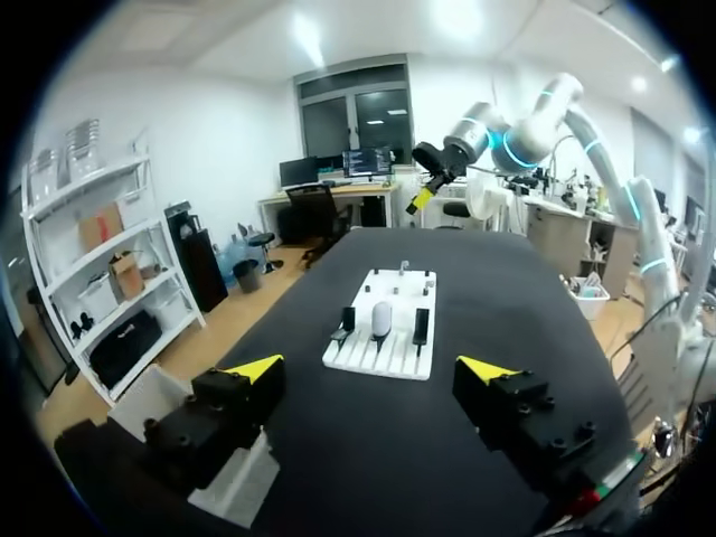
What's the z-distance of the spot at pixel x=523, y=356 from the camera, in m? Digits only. 0.287
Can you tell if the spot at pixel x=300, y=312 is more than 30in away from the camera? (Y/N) N.
